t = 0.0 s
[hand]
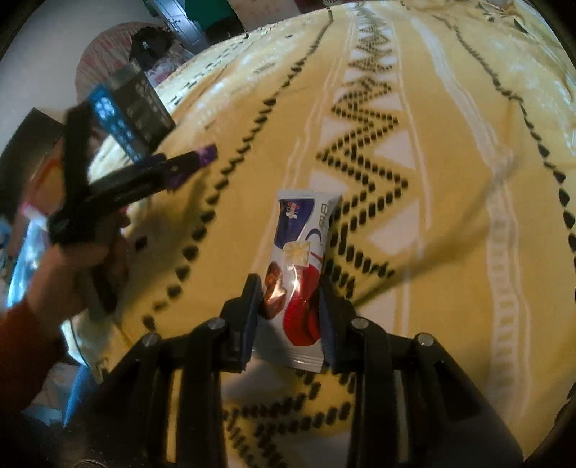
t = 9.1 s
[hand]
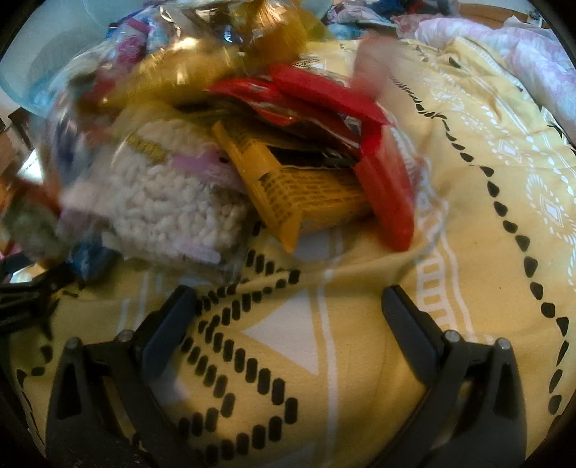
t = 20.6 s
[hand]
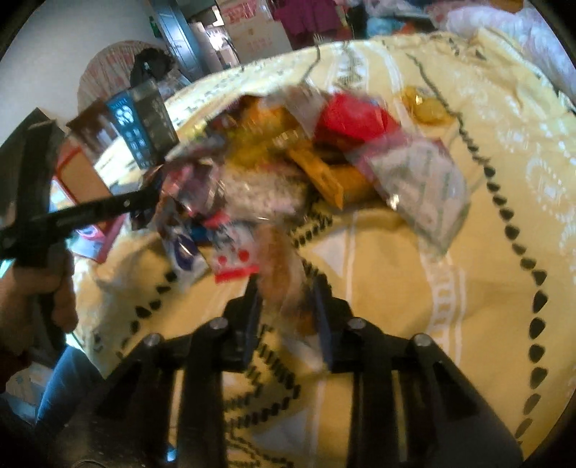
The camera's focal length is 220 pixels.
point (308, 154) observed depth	17.5cm
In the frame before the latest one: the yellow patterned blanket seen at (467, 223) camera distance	10.9cm
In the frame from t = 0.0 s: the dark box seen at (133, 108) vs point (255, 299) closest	Point (255, 299)
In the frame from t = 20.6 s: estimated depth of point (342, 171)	16.9cm
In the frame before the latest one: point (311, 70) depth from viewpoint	38.2cm
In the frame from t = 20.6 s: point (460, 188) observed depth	13.4cm
